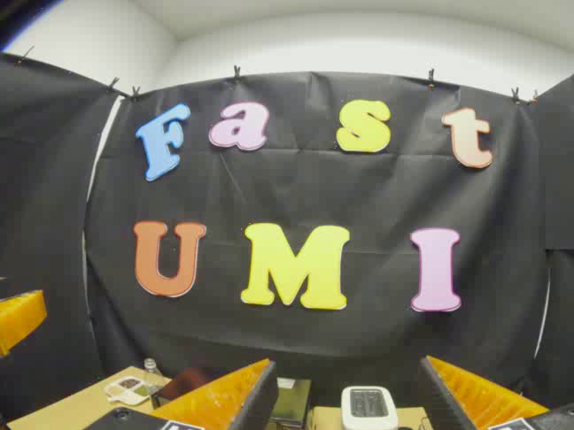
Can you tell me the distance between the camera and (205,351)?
2.661 ft

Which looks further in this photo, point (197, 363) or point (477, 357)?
point (197, 363)

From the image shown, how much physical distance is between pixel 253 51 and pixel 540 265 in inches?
68.10

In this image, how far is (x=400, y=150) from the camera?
2.950 feet

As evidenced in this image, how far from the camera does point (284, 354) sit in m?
0.766

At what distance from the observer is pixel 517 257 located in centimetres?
70.3

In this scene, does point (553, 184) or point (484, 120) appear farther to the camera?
point (484, 120)

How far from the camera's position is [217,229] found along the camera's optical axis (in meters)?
0.925

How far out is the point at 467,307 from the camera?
701 mm

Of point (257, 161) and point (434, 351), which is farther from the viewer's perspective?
point (257, 161)

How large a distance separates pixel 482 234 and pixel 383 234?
33.1 cm

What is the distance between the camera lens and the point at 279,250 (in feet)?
2.842

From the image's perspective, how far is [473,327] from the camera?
676 millimetres

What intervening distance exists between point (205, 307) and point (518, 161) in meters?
1.272

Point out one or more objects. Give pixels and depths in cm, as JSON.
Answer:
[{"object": "oven", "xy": [284, 423], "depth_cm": 37.7}, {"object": "dish", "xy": [130, 389], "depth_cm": 61.5}]

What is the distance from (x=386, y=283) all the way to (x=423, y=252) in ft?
0.519

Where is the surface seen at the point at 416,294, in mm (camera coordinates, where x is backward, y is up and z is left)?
(-744, -262, -381)

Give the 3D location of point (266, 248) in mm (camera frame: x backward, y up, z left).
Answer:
(-876, -115, 66)
